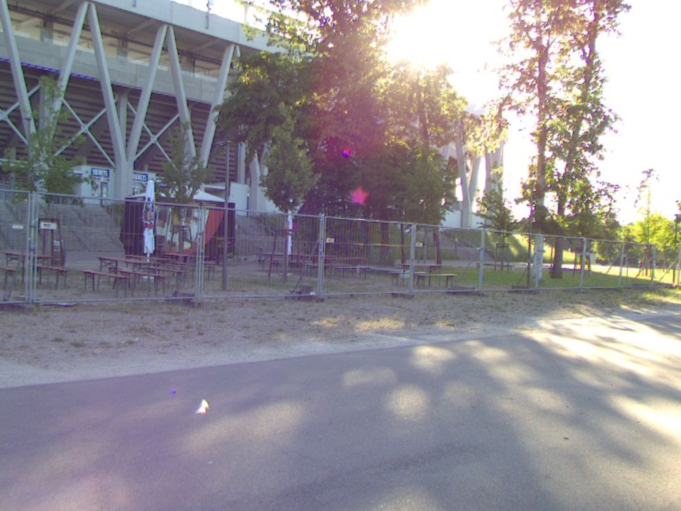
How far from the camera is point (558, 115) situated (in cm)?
3281

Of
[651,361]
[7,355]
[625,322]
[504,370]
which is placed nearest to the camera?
[7,355]

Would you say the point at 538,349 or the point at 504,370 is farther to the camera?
the point at 538,349

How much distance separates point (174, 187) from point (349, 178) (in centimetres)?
1057

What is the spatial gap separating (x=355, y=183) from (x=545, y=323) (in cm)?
2390

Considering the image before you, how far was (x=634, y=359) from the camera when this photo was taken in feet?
32.4

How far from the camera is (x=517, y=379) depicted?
7.66 meters

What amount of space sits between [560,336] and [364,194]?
84.9 feet

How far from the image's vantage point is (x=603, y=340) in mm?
11835

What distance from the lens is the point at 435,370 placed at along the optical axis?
26.0 feet

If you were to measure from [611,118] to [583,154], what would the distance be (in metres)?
2.29

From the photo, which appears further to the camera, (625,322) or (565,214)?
(565,214)

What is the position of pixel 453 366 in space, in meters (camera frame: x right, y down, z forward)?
(1.31, 1.27, 8.25)

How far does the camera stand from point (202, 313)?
12.0 m

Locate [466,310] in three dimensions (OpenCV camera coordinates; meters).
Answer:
(2.72, 1.18, 15.40)

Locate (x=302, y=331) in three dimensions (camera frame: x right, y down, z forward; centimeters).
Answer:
(-61, 114, 1054)

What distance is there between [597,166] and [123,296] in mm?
28514

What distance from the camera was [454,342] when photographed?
1057 centimetres

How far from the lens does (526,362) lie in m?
8.97

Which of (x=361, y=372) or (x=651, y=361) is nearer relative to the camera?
(x=361, y=372)

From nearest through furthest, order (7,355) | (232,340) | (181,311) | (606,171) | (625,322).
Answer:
1. (7,355)
2. (232,340)
3. (181,311)
4. (625,322)
5. (606,171)

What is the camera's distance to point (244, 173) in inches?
3113

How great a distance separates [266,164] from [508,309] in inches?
351
